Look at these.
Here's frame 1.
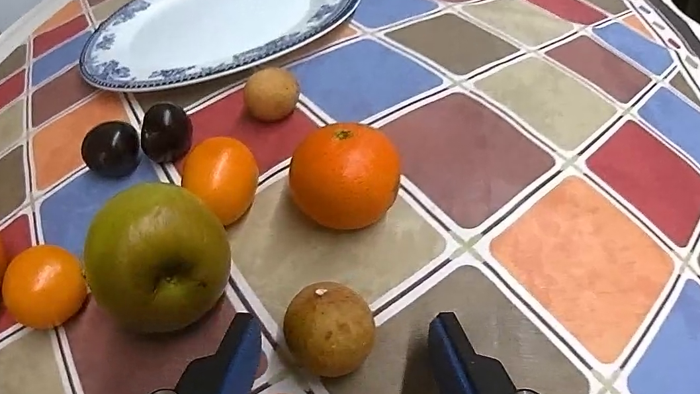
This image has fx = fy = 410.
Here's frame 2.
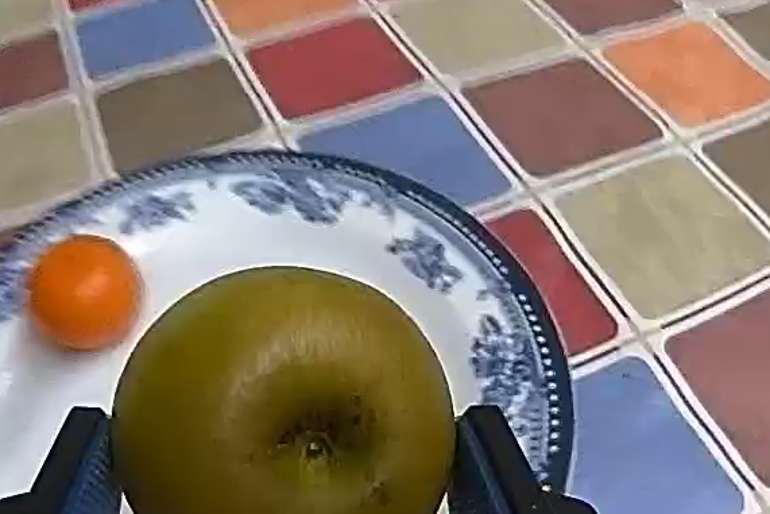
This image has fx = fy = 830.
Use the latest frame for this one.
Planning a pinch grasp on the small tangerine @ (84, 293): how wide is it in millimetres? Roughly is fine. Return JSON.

{"result_mm": 40}

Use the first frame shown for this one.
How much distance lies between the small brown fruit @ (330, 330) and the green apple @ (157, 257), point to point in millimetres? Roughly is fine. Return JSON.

{"result_mm": 52}

